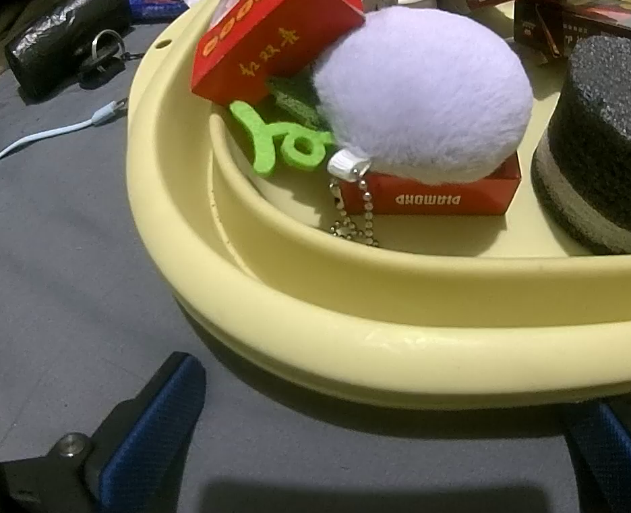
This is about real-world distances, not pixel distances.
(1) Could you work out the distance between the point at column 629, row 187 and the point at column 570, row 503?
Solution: 86 millimetres
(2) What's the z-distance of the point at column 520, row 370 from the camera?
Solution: 62 millimetres
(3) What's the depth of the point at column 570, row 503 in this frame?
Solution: 82 millimetres
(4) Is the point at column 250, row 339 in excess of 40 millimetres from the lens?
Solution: Yes
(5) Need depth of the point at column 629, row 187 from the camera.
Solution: 82 millimetres
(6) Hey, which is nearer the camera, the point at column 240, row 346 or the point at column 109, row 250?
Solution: The point at column 240, row 346
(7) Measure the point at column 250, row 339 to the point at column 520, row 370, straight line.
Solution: 49 millimetres
